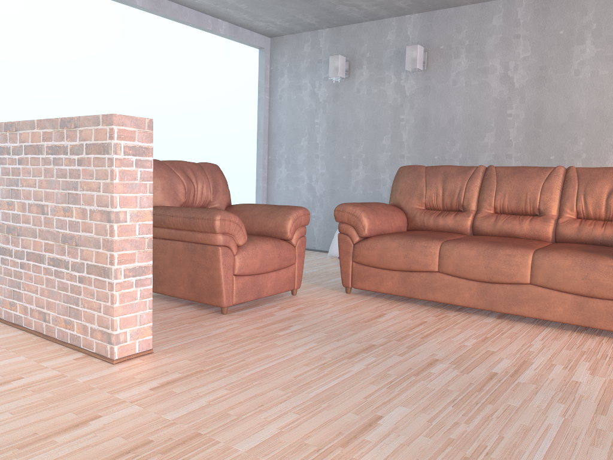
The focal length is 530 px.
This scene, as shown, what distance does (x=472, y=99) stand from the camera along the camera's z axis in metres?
4.95

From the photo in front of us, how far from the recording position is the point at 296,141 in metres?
6.16

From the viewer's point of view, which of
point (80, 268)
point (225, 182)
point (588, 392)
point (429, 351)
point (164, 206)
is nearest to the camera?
point (588, 392)

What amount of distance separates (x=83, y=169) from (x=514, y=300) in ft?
8.04

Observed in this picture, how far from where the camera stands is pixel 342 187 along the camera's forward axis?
5.83 meters

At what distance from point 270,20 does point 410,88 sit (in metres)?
1.65

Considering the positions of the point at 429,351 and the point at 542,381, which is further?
the point at 429,351

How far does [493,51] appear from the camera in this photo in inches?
189

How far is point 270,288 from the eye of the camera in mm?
3448

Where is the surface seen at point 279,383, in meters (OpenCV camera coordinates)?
(-0.11, 0.61, 2.12)

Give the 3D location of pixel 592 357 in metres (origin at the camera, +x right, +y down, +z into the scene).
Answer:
(1.38, 0.62, 2.56)

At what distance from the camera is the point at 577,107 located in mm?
4445

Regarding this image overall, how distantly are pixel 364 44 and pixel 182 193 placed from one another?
2976 millimetres

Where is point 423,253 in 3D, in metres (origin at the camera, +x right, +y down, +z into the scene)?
(0.76, 0.15, 3.45)

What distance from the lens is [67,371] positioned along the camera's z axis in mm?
2180

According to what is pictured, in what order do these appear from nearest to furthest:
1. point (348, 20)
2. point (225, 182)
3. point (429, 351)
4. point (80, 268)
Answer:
point (80, 268) < point (429, 351) < point (225, 182) < point (348, 20)

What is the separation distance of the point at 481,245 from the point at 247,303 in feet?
4.99

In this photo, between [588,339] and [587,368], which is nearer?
[587,368]

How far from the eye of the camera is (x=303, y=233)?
3703 mm

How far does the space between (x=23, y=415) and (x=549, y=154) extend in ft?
14.2

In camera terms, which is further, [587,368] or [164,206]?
[164,206]

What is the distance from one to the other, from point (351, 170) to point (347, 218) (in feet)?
6.78

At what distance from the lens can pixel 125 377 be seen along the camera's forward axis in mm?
2133
